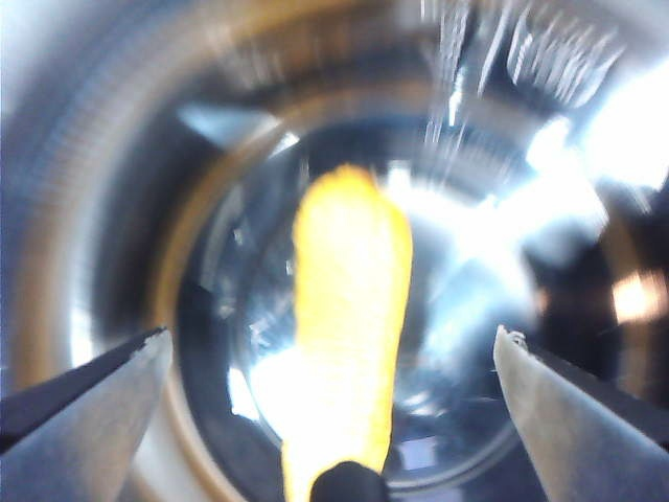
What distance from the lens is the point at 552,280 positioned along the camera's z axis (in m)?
0.199

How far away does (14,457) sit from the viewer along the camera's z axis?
5.4 cm

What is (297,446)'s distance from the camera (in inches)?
6.53

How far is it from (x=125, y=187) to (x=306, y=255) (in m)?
0.069

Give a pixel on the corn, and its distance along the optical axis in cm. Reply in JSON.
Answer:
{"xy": [350, 325], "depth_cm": 16.9}

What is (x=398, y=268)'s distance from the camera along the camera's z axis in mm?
172

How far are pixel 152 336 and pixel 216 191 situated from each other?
0.103 m

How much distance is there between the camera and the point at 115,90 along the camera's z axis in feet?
0.532

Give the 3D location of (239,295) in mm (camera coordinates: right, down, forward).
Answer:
(-45, 20, 204)

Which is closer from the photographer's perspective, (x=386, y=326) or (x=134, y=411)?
(x=134, y=411)

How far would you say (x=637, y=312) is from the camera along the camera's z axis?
184 millimetres

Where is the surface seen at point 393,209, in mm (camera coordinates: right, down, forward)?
(19, -15, 175)

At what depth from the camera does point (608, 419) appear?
0.070 meters

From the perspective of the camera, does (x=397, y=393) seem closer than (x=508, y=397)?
No

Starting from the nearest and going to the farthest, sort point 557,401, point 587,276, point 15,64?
point 557,401, point 15,64, point 587,276

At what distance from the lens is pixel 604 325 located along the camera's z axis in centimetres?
19.2

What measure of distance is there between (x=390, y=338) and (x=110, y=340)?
0.321ft

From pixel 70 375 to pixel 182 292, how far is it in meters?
0.116
